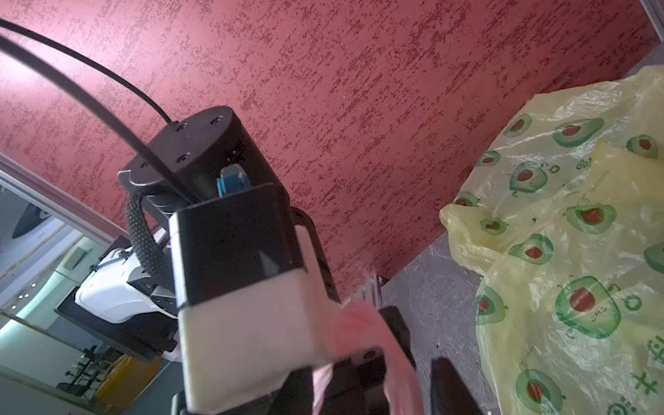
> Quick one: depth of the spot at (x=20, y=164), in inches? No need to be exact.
28 inches
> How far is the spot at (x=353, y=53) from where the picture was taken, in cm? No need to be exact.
59 centimeters
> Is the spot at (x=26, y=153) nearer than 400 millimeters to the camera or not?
Nope
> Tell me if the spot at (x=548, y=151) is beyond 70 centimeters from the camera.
Nope
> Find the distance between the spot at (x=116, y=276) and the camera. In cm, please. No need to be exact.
33 centimeters
